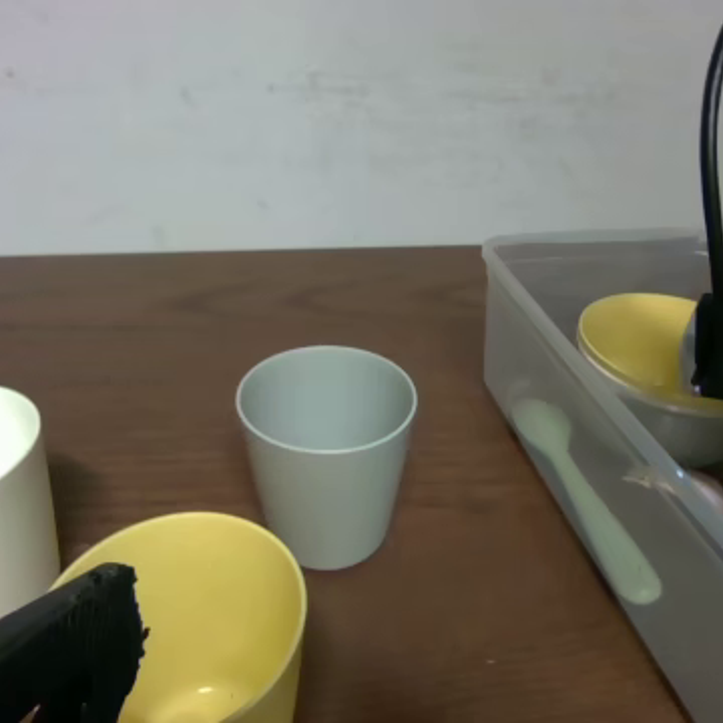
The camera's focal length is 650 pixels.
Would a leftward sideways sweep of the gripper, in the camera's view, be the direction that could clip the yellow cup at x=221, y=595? Yes.
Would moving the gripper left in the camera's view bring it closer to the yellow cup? Yes.
